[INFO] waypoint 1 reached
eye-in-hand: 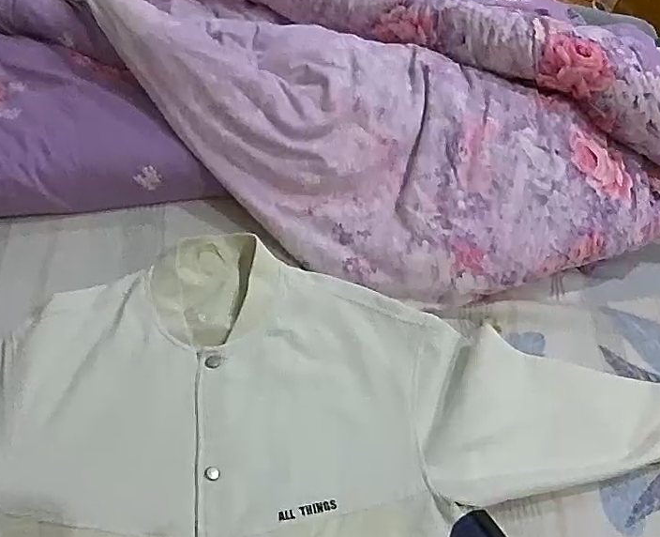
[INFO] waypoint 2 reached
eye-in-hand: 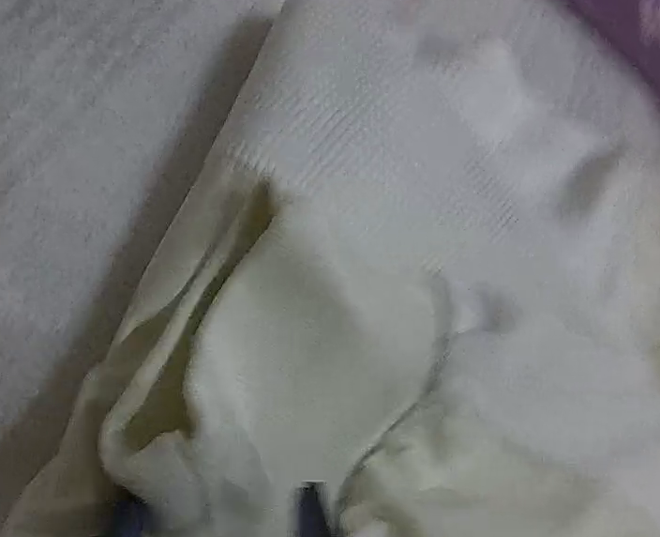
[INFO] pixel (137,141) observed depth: 18.3cm.
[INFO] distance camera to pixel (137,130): 18.4cm.
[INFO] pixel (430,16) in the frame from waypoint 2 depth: 28.8cm.
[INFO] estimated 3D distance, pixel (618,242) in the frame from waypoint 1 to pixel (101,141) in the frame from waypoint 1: 74.3cm.
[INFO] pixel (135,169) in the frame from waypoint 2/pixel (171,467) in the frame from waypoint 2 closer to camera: Pixel (171,467) in the frame from waypoint 2.
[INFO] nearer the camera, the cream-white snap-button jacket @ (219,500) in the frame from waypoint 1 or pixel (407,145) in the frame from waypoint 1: The cream-white snap-button jacket @ (219,500) in the frame from waypoint 1.
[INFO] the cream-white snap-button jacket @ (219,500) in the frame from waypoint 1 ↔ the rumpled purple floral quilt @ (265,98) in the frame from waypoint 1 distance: 50.4cm.
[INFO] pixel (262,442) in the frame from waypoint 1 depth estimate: 58.5cm.
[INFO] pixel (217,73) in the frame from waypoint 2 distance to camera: 20.8cm.
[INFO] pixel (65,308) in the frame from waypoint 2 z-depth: 15.4cm.
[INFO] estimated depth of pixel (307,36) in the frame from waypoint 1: 83.4cm.
